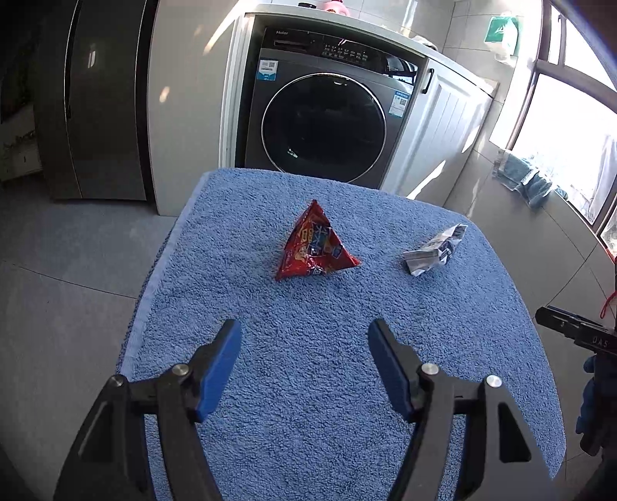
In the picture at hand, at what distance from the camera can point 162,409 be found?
51 millimetres

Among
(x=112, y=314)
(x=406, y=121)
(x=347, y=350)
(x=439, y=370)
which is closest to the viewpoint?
(x=439, y=370)

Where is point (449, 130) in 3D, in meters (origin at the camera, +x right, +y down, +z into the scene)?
(0.652, -0.586, 0.808)

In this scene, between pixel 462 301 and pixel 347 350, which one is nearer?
pixel 347 350

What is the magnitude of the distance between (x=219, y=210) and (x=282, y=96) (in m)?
0.655

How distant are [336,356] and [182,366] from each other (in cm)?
15.0

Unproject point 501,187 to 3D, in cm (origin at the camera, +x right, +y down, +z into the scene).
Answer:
(83.0, -30.8, 71.3)

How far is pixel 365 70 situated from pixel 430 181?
2.054 ft

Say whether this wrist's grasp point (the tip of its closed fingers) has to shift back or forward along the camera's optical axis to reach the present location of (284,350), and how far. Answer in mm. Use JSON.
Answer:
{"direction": "forward", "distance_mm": 59}

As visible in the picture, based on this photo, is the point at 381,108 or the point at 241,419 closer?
the point at 241,419

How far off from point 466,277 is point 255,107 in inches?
33.24

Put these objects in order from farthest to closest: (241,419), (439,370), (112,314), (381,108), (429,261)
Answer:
(381,108)
(112,314)
(429,261)
(241,419)
(439,370)

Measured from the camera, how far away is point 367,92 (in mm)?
686

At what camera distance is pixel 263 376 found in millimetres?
171

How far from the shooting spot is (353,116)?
2.485ft

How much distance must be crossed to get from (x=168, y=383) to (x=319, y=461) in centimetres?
13.6

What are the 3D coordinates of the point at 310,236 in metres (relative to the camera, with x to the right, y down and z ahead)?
(0.005, -0.024, 0.242)

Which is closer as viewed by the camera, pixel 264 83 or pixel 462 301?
pixel 462 301

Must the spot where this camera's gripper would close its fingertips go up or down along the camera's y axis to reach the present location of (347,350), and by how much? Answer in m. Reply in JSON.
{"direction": "down", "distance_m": 0.047}

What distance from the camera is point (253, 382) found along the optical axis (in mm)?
165

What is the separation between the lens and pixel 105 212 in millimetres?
908

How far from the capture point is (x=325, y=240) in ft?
0.785

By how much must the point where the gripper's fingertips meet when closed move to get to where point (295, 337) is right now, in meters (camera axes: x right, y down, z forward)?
(-0.009, 0.034, 0.071)

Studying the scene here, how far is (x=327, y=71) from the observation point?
2.080 feet

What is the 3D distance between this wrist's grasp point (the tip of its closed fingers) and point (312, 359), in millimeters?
78

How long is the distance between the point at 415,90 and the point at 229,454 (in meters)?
1.116

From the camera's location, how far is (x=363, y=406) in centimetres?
16.6
